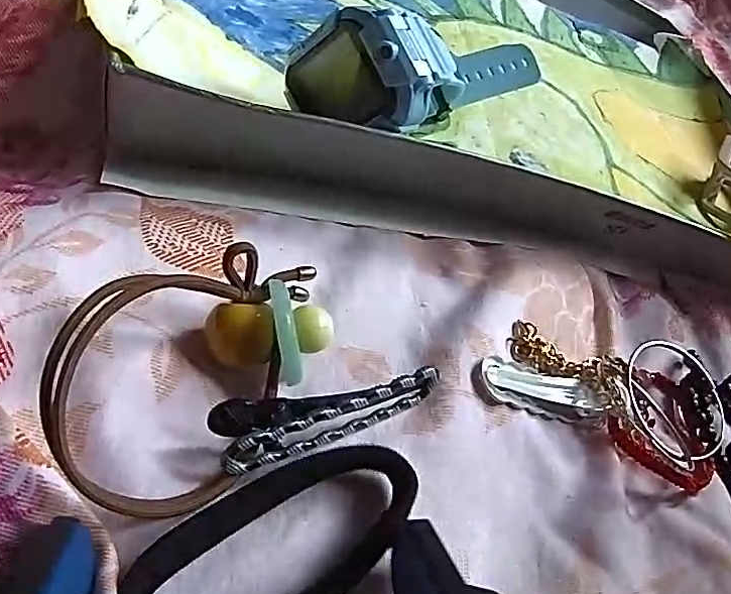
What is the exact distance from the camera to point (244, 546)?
11.5 centimetres

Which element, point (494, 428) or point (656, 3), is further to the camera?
point (656, 3)

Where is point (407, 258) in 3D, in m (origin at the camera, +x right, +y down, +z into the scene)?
(0.013, -0.012, 0.192)

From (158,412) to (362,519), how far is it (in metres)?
0.050

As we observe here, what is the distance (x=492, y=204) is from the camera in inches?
8.08

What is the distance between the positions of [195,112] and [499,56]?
0.450ft

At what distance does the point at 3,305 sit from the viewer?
0.409ft

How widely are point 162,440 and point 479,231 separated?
0.430ft

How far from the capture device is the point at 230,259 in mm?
156

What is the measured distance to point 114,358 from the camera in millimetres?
130

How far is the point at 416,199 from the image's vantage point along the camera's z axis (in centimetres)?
20.1

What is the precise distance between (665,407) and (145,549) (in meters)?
0.179

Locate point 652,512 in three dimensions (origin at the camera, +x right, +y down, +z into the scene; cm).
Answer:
(8.7, 5.9, 16.0)

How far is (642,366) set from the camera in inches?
8.35

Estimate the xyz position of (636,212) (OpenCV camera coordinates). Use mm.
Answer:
(99, -32, 210)

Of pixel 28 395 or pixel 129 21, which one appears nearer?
pixel 28 395

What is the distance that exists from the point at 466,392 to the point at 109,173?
0.119 m

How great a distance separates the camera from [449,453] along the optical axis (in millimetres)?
146

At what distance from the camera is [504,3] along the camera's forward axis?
35.2 centimetres

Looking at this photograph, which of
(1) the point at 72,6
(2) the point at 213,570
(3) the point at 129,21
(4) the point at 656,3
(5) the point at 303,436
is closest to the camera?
(2) the point at 213,570

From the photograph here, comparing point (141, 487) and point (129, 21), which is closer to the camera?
point (141, 487)

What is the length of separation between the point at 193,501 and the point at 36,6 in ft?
0.779

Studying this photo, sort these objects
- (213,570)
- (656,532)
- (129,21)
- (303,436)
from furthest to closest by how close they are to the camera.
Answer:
(129,21)
(656,532)
(303,436)
(213,570)
